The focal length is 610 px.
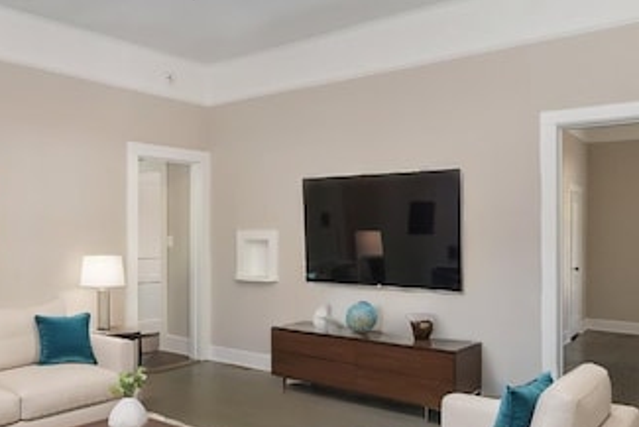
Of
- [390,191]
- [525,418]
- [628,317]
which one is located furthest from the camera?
[628,317]

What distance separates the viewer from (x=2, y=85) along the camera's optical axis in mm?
4692

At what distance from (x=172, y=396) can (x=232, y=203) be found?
7.27 feet

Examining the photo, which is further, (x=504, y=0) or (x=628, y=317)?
(x=628, y=317)

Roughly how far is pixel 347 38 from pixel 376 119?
0.81 metres

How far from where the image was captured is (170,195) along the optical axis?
7.40 m

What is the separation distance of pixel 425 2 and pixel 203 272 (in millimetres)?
3431

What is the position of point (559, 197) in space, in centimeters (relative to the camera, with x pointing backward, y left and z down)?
(-479, -171, -10)

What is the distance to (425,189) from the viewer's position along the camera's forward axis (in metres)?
5.25

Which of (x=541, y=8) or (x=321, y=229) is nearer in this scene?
(x=541, y=8)

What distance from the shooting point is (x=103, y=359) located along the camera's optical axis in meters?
4.35

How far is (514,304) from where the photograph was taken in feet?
16.0

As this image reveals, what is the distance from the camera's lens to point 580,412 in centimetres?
218

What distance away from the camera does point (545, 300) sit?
4.72 meters

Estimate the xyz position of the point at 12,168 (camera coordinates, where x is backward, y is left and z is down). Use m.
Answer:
(-4.72, 2.51, -0.37)

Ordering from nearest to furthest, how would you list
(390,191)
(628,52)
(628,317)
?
(628,52) < (390,191) < (628,317)

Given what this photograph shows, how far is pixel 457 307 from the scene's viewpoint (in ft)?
16.8

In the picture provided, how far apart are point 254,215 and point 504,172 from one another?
8.17 feet

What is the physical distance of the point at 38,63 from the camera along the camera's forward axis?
4.96 metres

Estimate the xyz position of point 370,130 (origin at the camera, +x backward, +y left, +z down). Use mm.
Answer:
(-5594, -420, -722)

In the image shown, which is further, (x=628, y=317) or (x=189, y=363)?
(x=628, y=317)

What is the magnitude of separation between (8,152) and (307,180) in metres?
2.69

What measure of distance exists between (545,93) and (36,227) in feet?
13.5
